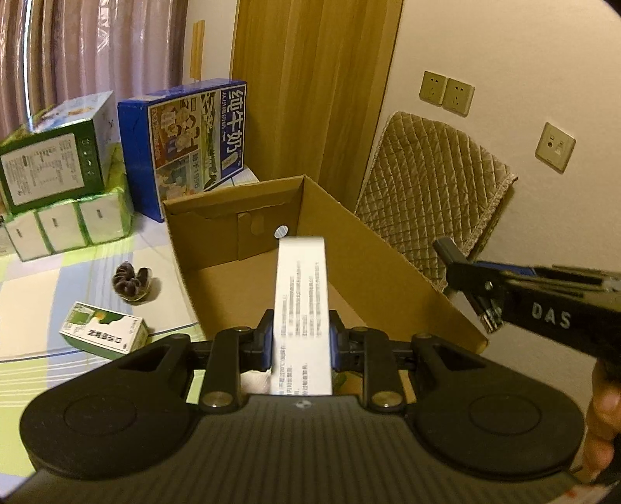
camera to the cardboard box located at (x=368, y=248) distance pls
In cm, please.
Around 34.8 cm.
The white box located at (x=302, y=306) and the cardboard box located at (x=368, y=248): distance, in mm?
Approximately 229 mm.
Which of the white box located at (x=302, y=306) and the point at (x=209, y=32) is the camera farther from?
I think the point at (x=209, y=32).
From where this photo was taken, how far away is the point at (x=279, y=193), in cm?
Approximately 41.5 cm.
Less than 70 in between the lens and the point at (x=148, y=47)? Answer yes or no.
Yes
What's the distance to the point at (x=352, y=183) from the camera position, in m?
I'd say 1.026 m.
